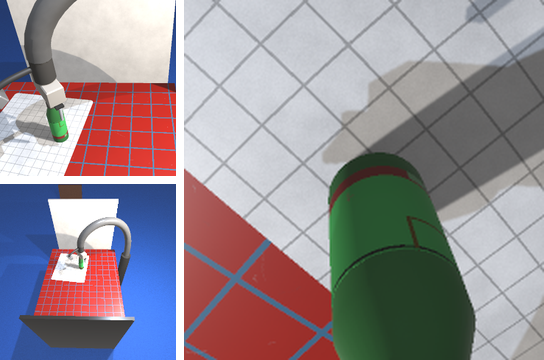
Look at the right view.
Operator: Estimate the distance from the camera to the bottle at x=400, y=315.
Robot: roughly 13.2 centimeters
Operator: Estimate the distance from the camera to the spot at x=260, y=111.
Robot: roughly 21.2 centimeters
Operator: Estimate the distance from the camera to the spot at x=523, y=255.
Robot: roughly 25.3 centimeters
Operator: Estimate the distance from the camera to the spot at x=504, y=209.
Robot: roughly 24.1 centimeters
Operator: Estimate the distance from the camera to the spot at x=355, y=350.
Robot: roughly 13.4 centimeters
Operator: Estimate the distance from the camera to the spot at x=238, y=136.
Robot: roughly 21.6 centimeters
